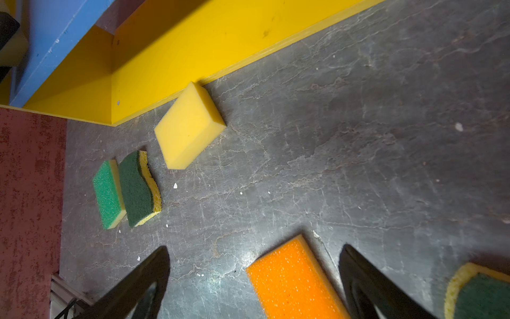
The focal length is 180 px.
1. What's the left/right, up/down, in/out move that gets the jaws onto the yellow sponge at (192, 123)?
Left: 3.1 in; up: 0.8 in; forward: 6.5 in.
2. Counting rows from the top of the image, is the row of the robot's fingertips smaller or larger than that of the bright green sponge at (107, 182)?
Larger.
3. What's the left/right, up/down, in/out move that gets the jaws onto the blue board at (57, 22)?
Left: 7.3 in; up: 4.6 in; forward: 5.4 in.
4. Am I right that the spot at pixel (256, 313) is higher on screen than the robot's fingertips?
No.
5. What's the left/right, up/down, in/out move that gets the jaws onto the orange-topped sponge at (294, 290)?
Right: 1.6 in; down: 3.6 in; forward: 1.4 in.
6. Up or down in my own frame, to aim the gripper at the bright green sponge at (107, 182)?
Down.
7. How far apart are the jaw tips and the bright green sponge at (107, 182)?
~15.5 in.
